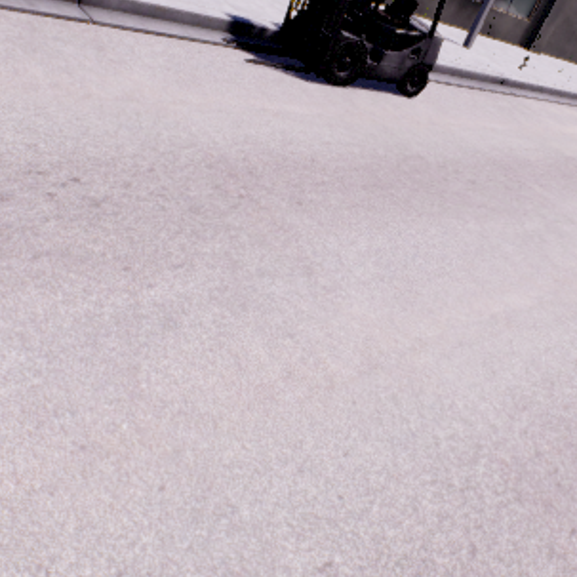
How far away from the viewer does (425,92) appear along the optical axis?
10.8 m

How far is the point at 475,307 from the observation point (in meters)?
5.31

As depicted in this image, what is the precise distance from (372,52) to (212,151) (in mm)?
4467

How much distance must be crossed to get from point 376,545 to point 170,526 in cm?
99

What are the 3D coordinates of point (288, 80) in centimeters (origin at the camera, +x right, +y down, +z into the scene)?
(2, -293, 841)

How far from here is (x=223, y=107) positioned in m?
6.88

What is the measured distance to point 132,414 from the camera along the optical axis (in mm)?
3412

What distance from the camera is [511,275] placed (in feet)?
19.9

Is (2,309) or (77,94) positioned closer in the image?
(2,309)

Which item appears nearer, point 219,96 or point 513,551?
point 513,551

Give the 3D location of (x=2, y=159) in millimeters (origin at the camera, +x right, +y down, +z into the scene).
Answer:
(-1969, -964, 4773)

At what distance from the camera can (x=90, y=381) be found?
349 cm

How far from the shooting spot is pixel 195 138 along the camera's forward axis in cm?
606

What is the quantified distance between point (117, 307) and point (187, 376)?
640 millimetres

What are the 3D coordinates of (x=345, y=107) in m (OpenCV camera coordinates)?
(0.82, -2.58, 8.40)

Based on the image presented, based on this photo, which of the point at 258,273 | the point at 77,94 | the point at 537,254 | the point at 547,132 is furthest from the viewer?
the point at 547,132

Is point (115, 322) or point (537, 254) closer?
point (115, 322)

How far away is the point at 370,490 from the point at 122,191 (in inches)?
114

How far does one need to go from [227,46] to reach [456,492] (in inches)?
277

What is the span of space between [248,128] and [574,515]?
484 centimetres

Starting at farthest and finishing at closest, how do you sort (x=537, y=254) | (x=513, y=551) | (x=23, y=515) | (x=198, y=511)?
(x=537, y=254), (x=513, y=551), (x=198, y=511), (x=23, y=515)

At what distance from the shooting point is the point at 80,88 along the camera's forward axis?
6.05m

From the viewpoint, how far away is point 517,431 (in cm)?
420
